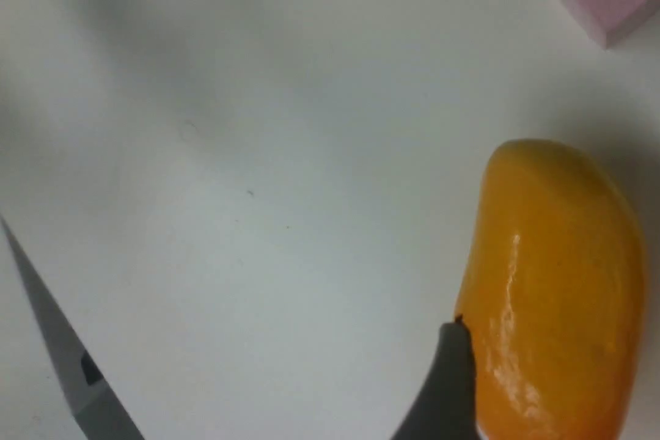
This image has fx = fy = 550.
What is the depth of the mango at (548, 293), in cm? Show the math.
Physical size ~ 5.8 cm
Edge pixels: (462, 283), (644, 305)
Size in pixels = sqrt((644 - 462)**2 + (305 - 283)**2) = 183 px
Depth = focal length * physical size / size in pixels = 550 * 5.8 / 183 = 17.4 cm
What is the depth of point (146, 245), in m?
0.31
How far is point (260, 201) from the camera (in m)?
0.29
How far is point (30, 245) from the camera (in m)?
0.34
